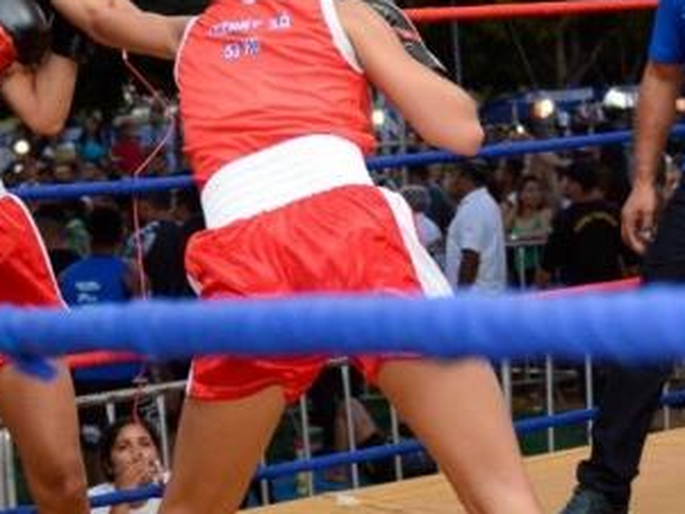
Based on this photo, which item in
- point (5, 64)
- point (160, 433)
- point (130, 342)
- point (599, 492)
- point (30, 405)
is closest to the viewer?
point (130, 342)

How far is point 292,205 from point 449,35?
1065 inches

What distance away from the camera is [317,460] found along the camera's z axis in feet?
13.8

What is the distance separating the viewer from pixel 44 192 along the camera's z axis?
12.8ft

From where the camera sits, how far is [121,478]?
179 inches

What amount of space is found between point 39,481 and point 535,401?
6918mm

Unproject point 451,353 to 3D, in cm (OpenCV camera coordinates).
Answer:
(7, 6, 121)

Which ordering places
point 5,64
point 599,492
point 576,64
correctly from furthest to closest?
point 576,64 → point 599,492 → point 5,64

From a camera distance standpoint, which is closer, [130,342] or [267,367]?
[130,342]

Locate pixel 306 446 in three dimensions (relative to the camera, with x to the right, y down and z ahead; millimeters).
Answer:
(-106, 553, 5629)

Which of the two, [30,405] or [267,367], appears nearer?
[267,367]

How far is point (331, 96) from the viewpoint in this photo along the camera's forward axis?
2.48m

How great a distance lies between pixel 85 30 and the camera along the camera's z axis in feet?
8.90

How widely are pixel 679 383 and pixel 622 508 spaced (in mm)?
4608

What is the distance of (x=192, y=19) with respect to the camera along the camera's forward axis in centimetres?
265

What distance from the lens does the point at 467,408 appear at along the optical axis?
2316 mm

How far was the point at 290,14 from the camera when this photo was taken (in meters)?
2.51

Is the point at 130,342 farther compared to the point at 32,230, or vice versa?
the point at 32,230

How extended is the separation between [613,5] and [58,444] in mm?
2159

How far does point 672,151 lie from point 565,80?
577 inches

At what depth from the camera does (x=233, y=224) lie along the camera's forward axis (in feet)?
8.04

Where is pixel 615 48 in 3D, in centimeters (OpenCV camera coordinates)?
(473, -361, 3344)

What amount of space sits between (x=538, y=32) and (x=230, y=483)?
1080 inches
